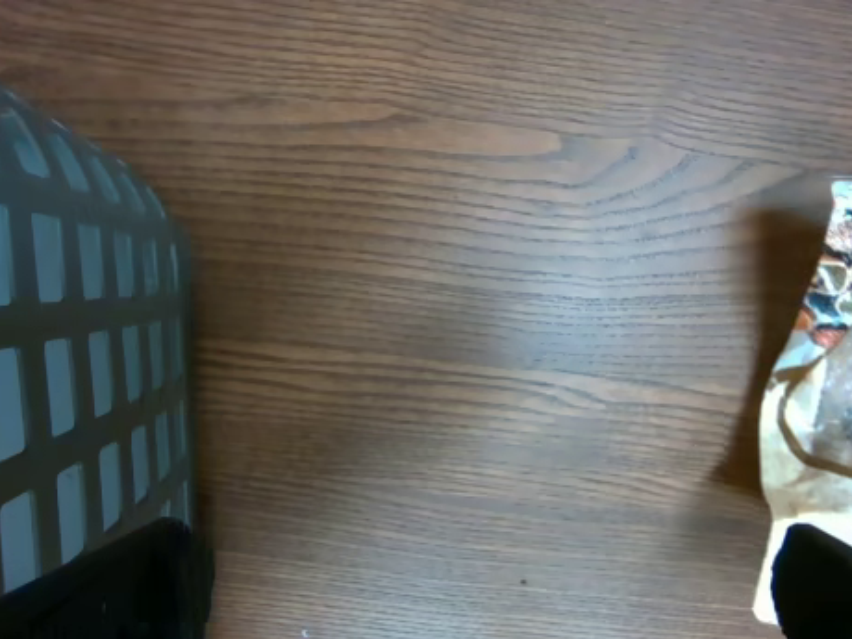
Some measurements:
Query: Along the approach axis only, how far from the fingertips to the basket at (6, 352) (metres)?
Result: 0.056
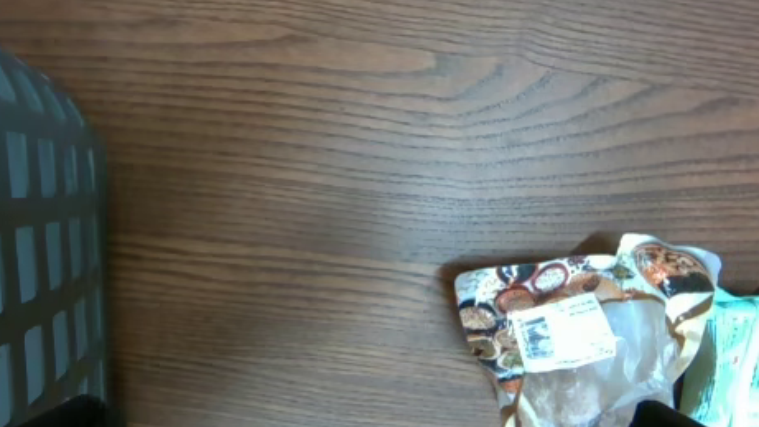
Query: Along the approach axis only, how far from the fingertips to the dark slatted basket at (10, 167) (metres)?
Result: 0.109
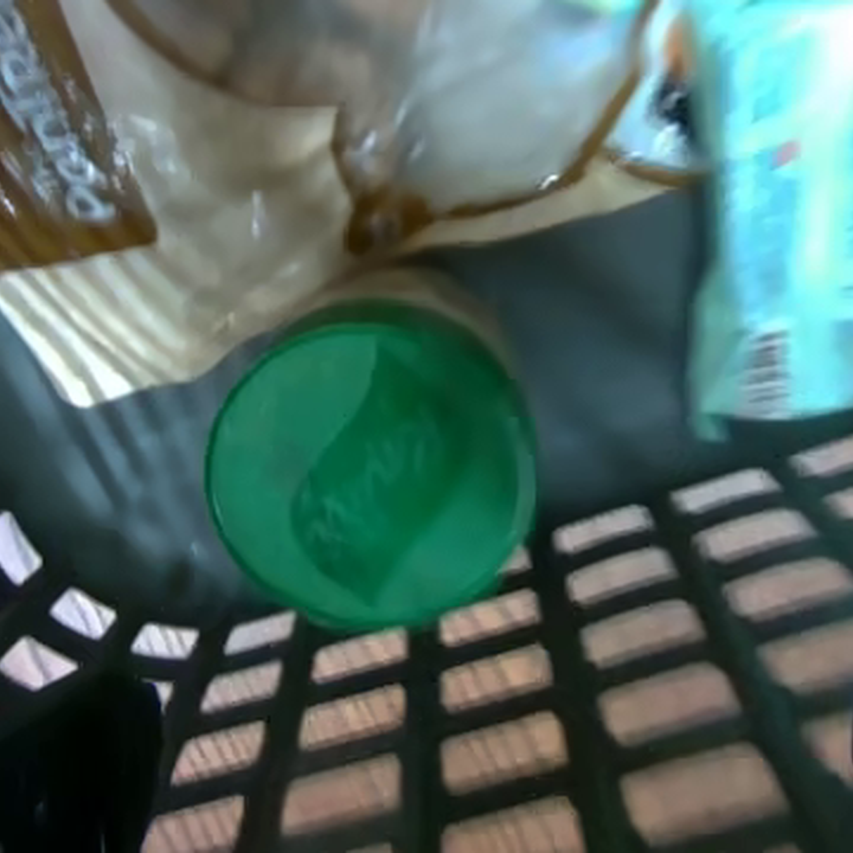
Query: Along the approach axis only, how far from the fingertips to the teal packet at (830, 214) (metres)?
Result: 0.128
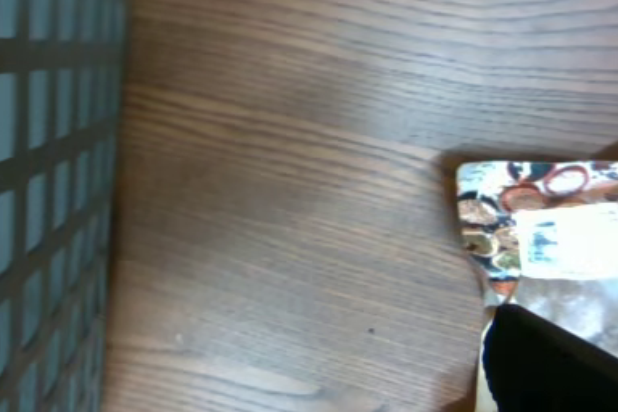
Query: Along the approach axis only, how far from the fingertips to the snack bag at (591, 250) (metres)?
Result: 0.135
